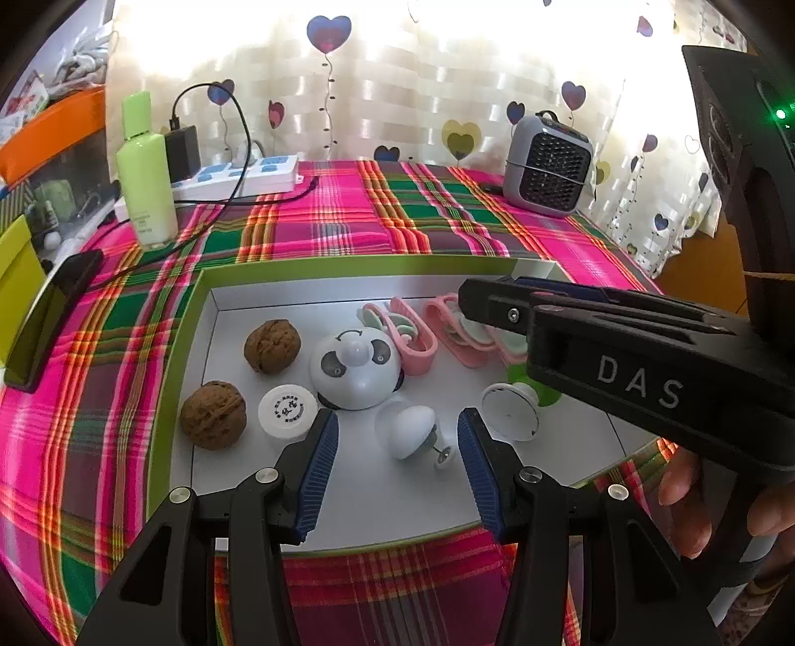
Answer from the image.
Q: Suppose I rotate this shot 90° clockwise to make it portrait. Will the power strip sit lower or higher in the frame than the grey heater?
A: Higher
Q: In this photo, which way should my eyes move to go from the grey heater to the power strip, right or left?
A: Left
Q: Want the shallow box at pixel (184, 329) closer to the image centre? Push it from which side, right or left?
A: Left
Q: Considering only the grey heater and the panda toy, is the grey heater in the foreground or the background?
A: The background
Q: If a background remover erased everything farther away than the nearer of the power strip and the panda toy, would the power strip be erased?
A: Yes
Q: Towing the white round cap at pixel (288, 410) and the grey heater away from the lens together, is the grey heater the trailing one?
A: No
